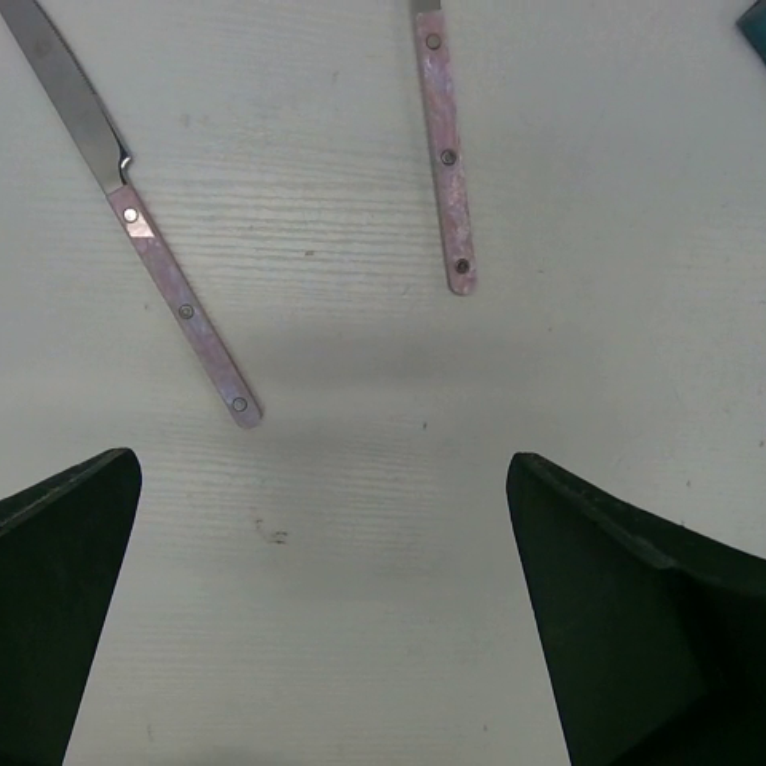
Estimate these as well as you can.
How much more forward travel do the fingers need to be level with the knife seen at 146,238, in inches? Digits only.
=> 5.3
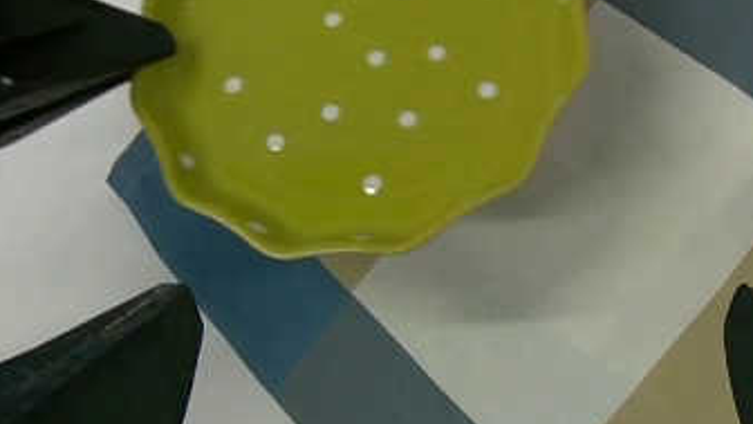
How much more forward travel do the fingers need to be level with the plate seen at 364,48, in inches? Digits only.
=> 8.1
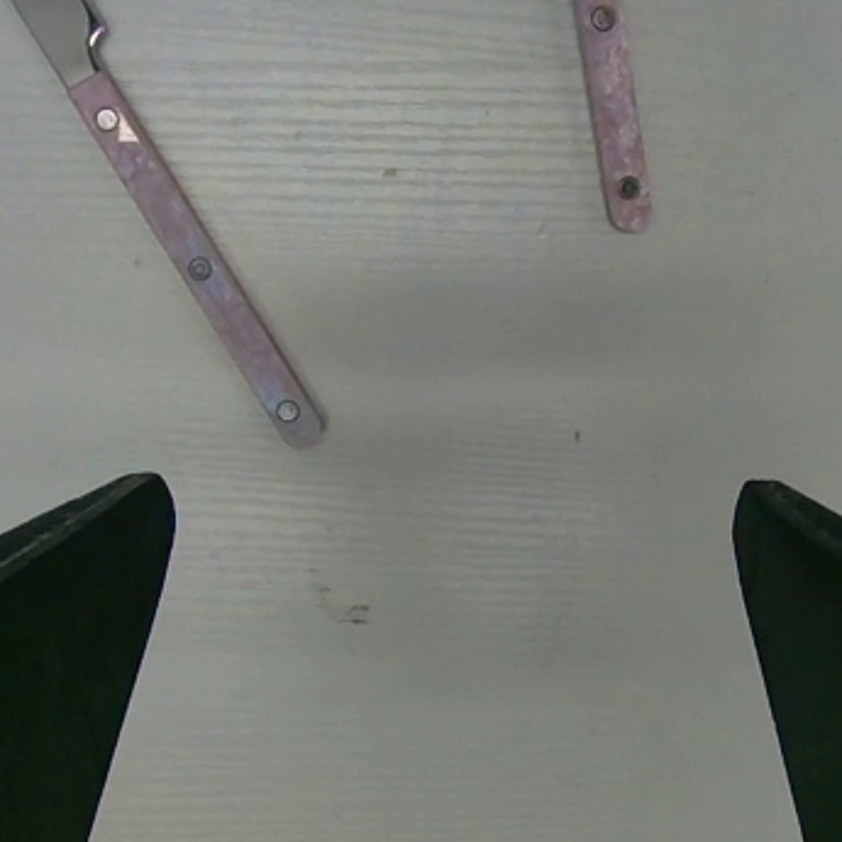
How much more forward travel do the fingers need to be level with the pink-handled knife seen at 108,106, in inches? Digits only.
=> 5.4
